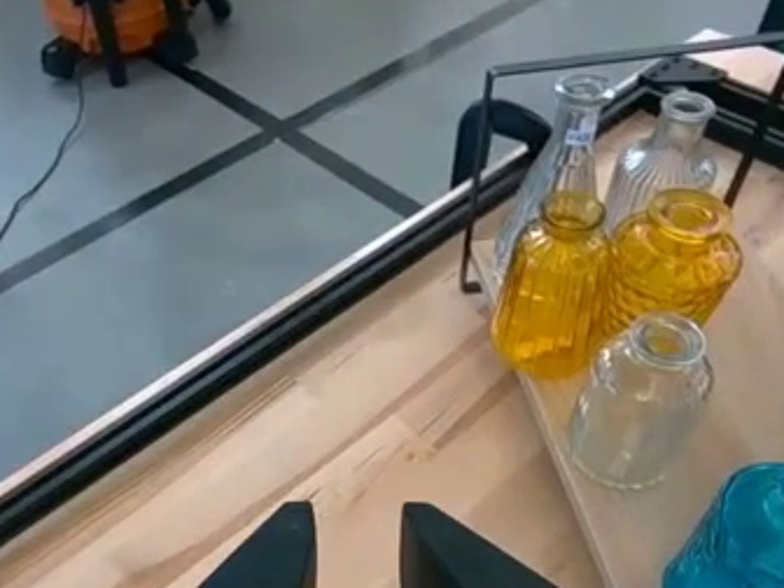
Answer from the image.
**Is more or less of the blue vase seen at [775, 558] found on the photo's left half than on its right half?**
less

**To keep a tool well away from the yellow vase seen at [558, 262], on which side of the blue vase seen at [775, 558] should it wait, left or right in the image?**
right

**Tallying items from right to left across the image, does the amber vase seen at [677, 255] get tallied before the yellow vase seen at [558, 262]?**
yes

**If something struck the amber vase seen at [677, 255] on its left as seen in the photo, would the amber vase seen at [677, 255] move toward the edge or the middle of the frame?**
the edge

